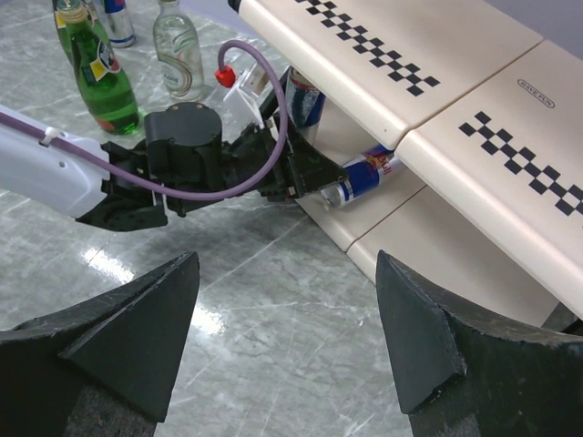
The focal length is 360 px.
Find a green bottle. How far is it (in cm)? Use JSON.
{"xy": [104, 86], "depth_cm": 47.7}
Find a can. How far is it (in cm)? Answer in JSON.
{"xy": [373, 166], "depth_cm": 48.5}
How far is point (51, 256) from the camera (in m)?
0.448
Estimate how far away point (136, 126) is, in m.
0.561
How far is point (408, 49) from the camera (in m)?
0.361
